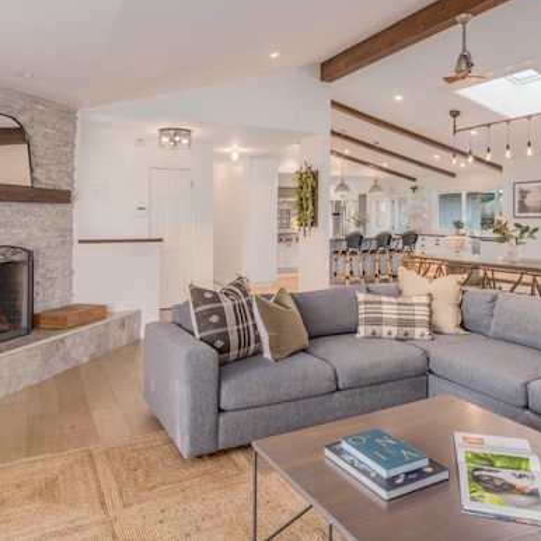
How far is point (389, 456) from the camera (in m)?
1.615
